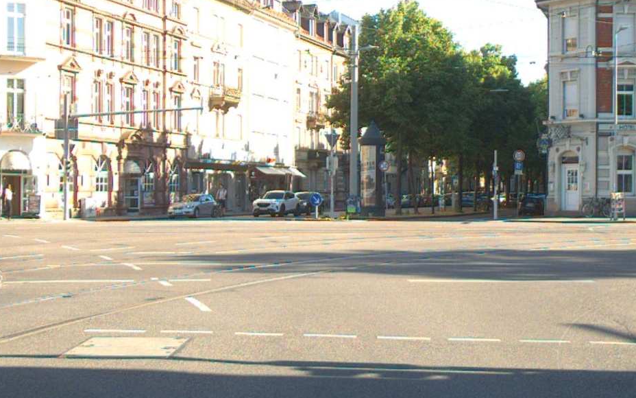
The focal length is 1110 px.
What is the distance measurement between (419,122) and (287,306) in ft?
202

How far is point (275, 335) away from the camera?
1067cm

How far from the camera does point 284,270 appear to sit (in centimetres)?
1824

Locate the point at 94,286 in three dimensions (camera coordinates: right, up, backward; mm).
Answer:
(-3069, -1145, -15375)

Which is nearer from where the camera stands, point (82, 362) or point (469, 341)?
point (82, 362)

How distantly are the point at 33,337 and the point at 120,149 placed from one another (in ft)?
192

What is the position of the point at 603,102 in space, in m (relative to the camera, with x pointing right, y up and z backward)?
(14.93, 4.81, -57.27)

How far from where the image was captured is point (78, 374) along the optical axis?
8.33 metres

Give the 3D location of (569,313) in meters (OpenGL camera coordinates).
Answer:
(2.92, -1.28, -12.77)

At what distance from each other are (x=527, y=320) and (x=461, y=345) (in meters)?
2.14

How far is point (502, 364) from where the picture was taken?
926cm

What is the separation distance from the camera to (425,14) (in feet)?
228

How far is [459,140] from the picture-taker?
244 ft

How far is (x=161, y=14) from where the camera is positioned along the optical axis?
73075 millimetres

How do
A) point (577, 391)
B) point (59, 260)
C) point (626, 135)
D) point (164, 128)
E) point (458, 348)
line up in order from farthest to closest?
point (164, 128), point (626, 135), point (59, 260), point (458, 348), point (577, 391)

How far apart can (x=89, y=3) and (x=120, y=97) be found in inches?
254

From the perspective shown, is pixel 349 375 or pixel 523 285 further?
pixel 523 285

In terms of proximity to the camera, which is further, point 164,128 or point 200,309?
point 164,128

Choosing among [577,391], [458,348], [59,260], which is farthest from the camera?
[59,260]

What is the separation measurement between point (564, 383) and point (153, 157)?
65.4 metres

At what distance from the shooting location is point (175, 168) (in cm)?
7550

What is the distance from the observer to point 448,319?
1215 cm

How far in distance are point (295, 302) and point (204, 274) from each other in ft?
13.7
